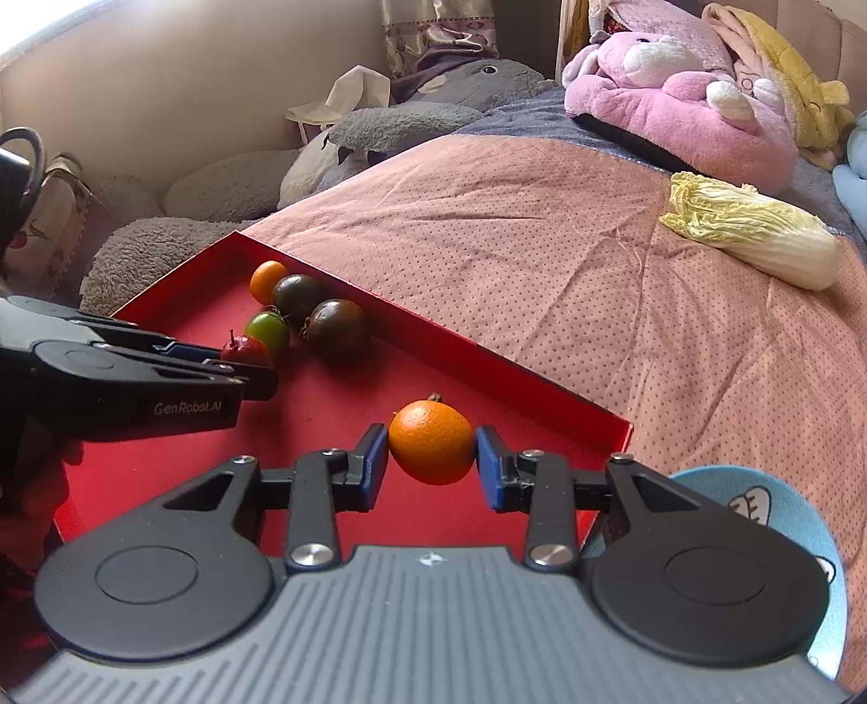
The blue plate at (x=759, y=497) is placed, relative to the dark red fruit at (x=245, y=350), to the right in this shot.
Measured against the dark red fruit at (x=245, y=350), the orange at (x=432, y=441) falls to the right in the image.
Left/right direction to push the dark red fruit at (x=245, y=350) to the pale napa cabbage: right.
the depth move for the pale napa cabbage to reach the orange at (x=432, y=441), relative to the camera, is closer
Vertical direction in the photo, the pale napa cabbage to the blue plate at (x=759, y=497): down.
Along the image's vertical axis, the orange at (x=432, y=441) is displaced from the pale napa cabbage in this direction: down.
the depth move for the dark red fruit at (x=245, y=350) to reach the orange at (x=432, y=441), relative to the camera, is closer
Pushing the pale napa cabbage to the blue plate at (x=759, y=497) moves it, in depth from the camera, closer
